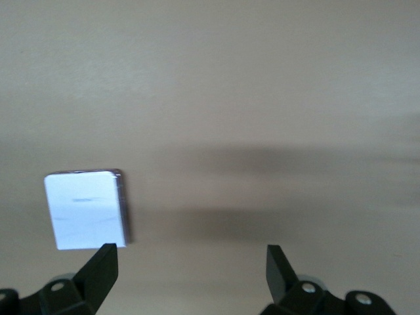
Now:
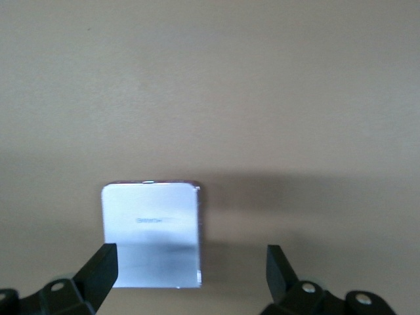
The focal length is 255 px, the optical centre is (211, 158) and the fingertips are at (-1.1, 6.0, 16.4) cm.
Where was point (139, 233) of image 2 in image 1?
[75, 210]
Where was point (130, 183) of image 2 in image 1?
[65, 173]
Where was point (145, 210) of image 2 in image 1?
[78, 192]
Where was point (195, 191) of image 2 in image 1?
[115, 178]
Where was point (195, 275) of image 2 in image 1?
[120, 239]
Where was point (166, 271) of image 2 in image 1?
[98, 236]
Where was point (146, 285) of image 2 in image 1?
[86, 246]
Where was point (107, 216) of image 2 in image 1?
[50, 198]
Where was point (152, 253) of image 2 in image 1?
[86, 223]
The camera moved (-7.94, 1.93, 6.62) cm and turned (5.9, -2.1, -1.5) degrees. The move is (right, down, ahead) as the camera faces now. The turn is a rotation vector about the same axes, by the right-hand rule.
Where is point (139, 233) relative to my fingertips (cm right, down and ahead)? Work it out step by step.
Match in image 1: (75, 210)
Lens distortion: small
Corrected for the turn = (75, 210) rotated by (-5.9, 2.1, 1.5) degrees = (82, 233)
Parallax in x = 82 - 139 = -57 px
Pixels from centre = 82 - 211 = -129 px
Depth = (focal length * move right - pixels from centre * move ahead) / parallax = (255 * (-7.94) - (-129) * 6.62) / (-57) = (-2024.7 - (-853.98)) / (-57) = -1170.72 / (-57) = 20.5 cm
Right of the camera = (x - centre x) * depth / focal length = (139 - 211) * 20.5 / 255 = -5.8 cm
Down from the camera = (y - centre y) * depth / focal length = (233 - 158) * 20.5 / 255 = 6.0 cm
From the fingertips = (right, down, depth) - fingertips = (-5.8, 6.0, 20.5) - (-1.1, 6.0, 16.4) = (-4.7, 0.0, 4.1) cm
Between the fingers? no
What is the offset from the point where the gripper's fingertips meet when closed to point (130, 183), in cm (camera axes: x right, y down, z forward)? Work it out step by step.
Match in image 1: (65, 173)
Lens distortion: small
Corrected for the turn = (65, 173) rotated by (-5.9, 2.1, 1.5) degrees = (75, 195)
Parallax in x = 75 - 130 = -55 px
Pixels from centre = 75 - 211 = -136 px
Depth = (focal length * move right - pixels from centre * move ahead) / parallax = (255 * (-7.94) - (-136) * 6.62) / (-55) = (-2024.7 - (-900.32)) / (-55) = -1124.38 / (-55) = 20.4 cm
Right of the camera = (x - centre x) * depth / focal length = (130 - 211) * 20.4 / 255 = -6.5 cm
Down from the camera = (y - centre y) * depth / focal length = (183 - 158) * 20.4 / 255 = 2.0 cm
From the fingertips = (right, down, depth) - fingertips = (-6.5, 2.0, 20.4) - (-1.1, 6.0, 16.4) = (-5.4, -4.0, 4.0) cm
Between the fingers? no
